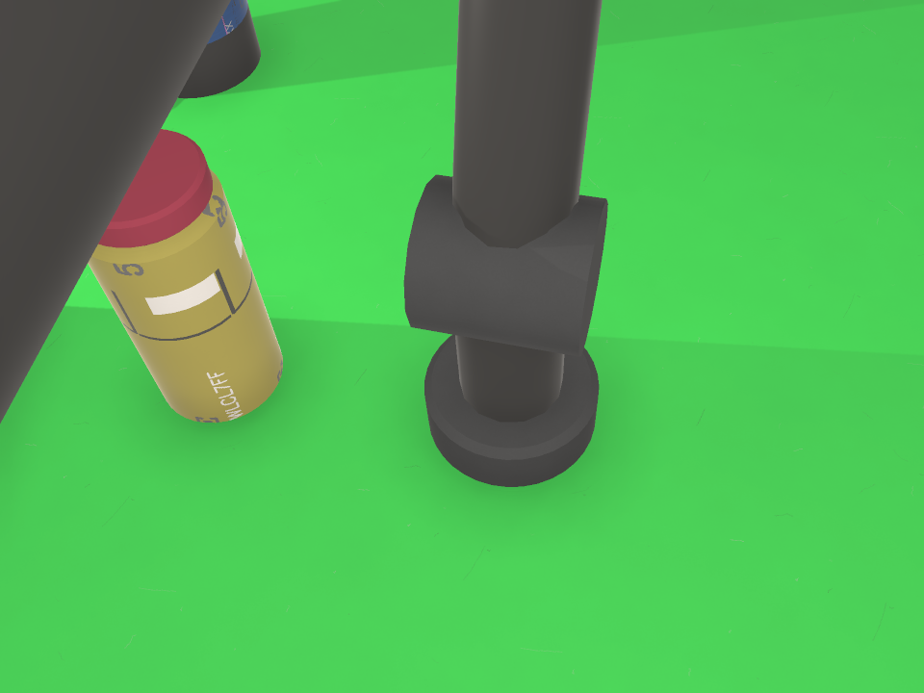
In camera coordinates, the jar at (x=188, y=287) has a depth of 39.7cm.
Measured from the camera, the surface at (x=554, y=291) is 34.7cm away.
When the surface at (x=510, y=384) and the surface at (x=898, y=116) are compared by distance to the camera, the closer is the surface at (x=510, y=384).
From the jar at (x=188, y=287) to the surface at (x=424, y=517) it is 15.7cm.
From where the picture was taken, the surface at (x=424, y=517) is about 44.6cm away.
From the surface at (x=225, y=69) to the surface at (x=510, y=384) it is 37.0cm.
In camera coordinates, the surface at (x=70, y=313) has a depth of 53.7cm.
